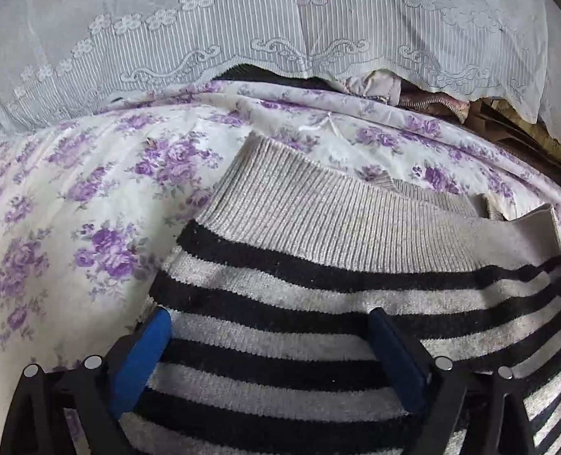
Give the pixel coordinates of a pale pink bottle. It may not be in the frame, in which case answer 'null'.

null

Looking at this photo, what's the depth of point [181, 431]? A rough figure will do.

0.07 metres

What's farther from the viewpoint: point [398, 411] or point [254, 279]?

point [254, 279]

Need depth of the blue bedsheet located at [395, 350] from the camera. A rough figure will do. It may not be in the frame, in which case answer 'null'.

null

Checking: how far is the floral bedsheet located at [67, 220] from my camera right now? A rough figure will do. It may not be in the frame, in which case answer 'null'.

0.14 metres

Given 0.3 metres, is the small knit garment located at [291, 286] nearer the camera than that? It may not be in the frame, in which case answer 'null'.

yes

